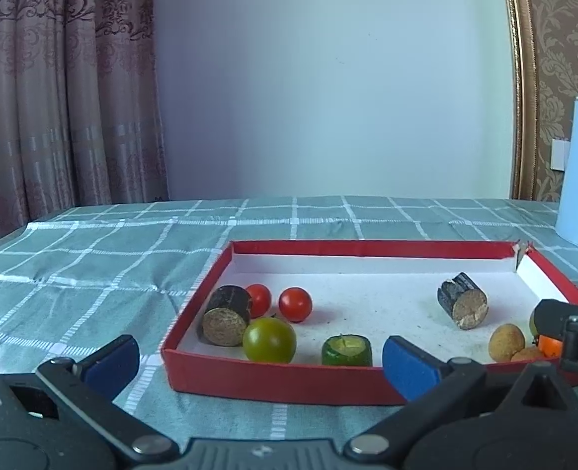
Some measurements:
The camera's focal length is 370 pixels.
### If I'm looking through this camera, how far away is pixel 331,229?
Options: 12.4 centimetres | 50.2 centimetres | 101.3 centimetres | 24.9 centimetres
50.2 centimetres

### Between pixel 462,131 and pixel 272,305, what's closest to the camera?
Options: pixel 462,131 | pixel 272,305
pixel 272,305

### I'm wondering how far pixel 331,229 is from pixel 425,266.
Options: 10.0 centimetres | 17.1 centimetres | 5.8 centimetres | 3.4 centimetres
17.1 centimetres

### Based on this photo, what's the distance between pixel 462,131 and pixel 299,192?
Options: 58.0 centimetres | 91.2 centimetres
58.0 centimetres

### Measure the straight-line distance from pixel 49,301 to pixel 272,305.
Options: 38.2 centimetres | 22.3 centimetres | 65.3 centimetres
22.3 centimetres

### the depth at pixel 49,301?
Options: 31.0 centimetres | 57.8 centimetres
31.0 centimetres

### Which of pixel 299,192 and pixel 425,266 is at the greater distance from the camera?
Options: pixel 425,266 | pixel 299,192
pixel 299,192

